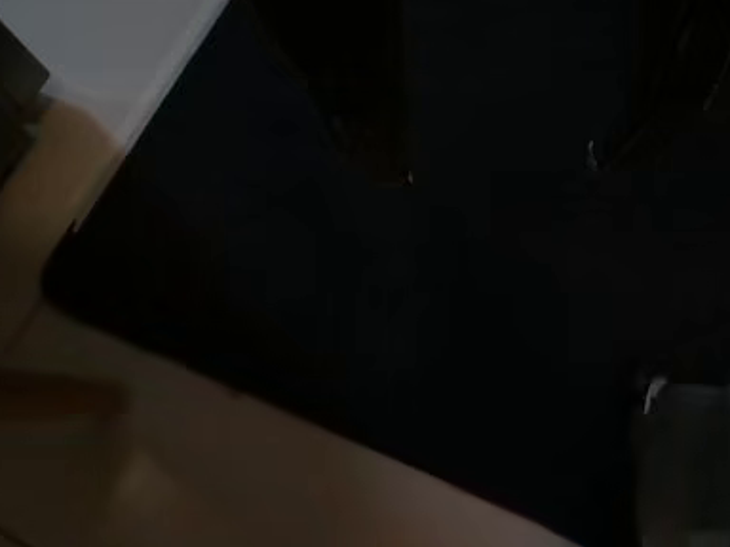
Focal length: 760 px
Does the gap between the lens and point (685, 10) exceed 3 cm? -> Yes.
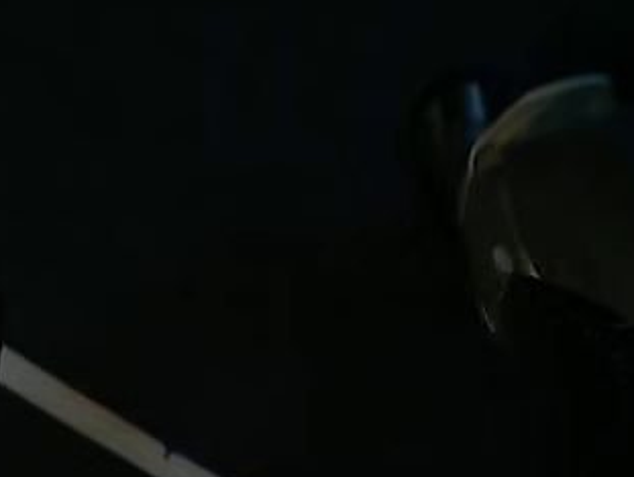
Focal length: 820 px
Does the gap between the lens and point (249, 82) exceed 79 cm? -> No.
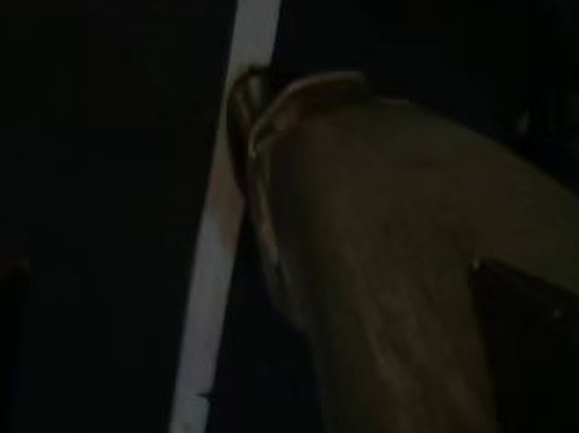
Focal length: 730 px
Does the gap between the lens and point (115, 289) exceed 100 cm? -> No.
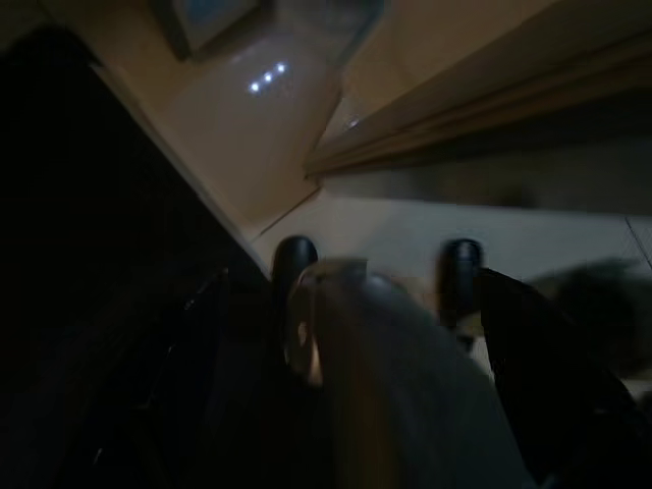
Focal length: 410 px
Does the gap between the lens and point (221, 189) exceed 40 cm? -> Yes.
